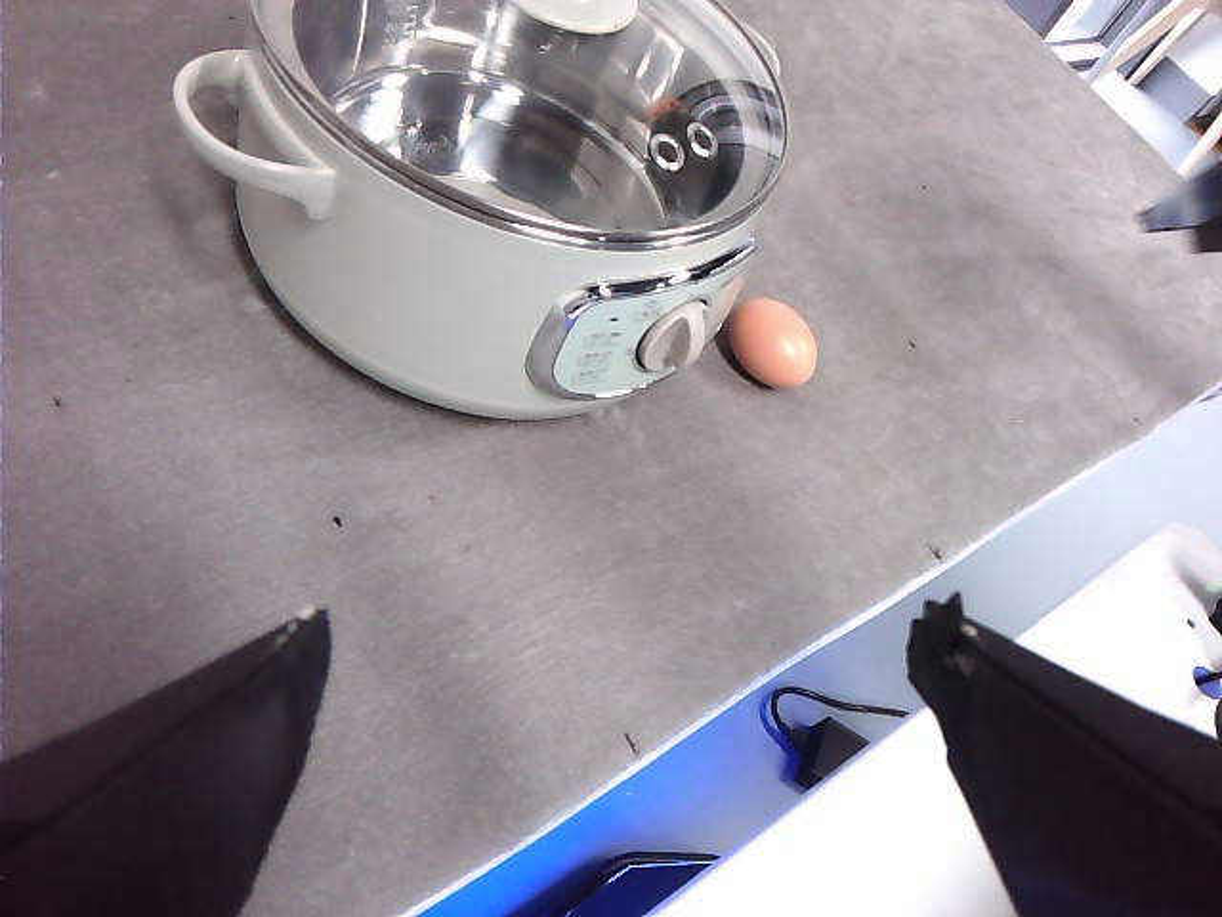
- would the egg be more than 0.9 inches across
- yes
